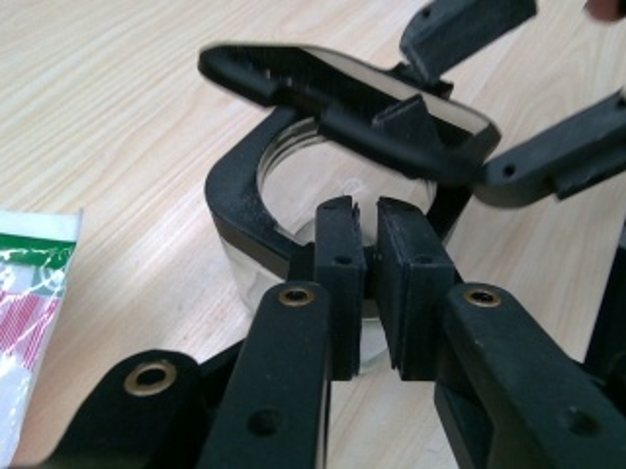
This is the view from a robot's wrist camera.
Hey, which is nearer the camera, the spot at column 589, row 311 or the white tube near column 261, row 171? No white tube in view, so I can't say.
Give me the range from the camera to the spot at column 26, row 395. 14.8 cm
